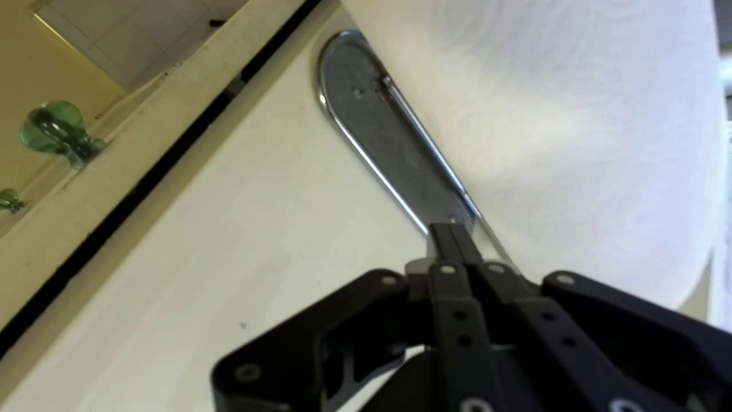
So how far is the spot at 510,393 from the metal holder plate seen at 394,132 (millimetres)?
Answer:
200 mm
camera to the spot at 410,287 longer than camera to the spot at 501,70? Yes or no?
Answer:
No
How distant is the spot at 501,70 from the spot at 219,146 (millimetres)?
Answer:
127 mm
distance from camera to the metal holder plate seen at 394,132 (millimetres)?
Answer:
263 mm
